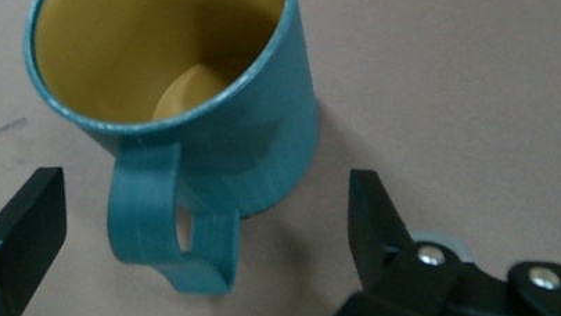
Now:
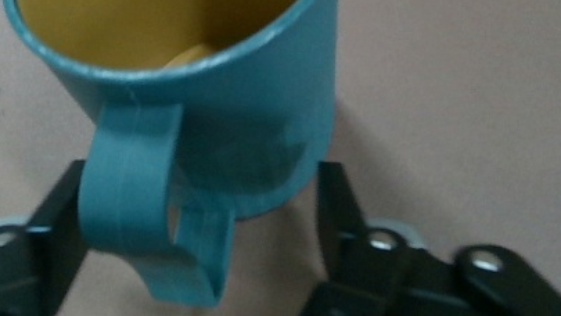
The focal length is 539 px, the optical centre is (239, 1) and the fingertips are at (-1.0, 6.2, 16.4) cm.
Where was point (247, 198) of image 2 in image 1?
[247, 200]
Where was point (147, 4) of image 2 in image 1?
[146, 38]
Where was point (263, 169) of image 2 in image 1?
[258, 175]
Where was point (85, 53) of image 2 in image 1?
[98, 93]
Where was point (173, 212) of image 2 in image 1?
[185, 221]
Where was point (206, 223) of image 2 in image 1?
[216, 223]
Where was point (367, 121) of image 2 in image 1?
[347, 119]
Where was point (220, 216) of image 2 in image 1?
[227, 217]
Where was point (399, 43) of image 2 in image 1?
[372, 46]
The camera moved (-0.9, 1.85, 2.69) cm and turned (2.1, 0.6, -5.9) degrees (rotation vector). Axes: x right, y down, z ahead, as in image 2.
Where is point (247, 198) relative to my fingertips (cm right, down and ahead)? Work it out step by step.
Match in image 1: (247, 200)
Lens distortion: small
Without the rotation = (247, 200) rotated by (-2.1, -0.6, 5.9) degrees = (220, 222)
Parallax in x = 220 - 247 = -27 px
Pixels from centre = 220 - 239 = -19 px
Depth = (focal length * move right - pixels from centre * move ahead) / parallax = (539 * (-0.9) - (-19) * 2.69) / (-27) = (-485.1 - (-51.11)) / (-27) = -433.99 / (-27) = 16.1 cm
Right of the camera = (x - centre x) * depth / focal length = (247 - 239) * 16.1 / 539 = 0.2 cm
Down from the camera = (y - centre y) * depth / focal length = (198 - 1) * 16.1 / 539 = 5.9 cm
From the fingertips = (right, down, depth) - fingertips = (0.2, 5.9, 16.1) - (-1.0, 6.2, 16.4) = (1.2, -0.3, -0.3) cm
Between the fingers? yes
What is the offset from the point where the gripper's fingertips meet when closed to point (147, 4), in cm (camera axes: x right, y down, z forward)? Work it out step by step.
Match in image 1: (146, 38)
Lens distortion: small
Without the rotation = (146, 38) rotated by (-2.1, -0.6, 5.9) degrees = (136, 48)
Parallax in y = 48 - 4 = 44 px
Pixels from centre = 48 - 1 = 47 px
Depth = (focal length * move down - pixels from centre * move ahead) / parallax = (539 * 1.85 - 47 * 2.69) / 44 = (997.15 - 126.43) / 44 = 870.72 / 44 = 19.8 cm
Right of the camera = (x - centre x) * depth / focal length = (147 - 239) * 19.8 / 539 = -3.4 cm
Down from the camera = (y - centre y) * depth / focal length = (4 - 1) * 19.8 / 539 = 0.1 cm
From the fingertips = (right, down, depth) - fingertips = (-3.4, 0.1, 19.8) - (-1.0, 6.2, 16.4) = (-2.4, -6.1, 3.4) cm
Between the fingers? no
